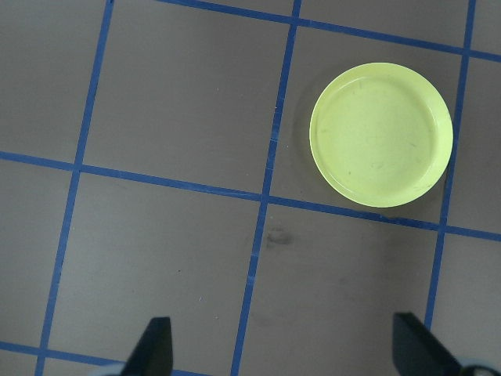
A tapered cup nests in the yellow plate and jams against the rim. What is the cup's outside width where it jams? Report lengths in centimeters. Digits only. 17.2
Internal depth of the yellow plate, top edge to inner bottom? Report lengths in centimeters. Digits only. 1.4
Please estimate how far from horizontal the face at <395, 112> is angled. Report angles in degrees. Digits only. 2
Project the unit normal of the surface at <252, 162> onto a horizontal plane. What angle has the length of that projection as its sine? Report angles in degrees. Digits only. 0
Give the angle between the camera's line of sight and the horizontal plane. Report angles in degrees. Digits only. 88
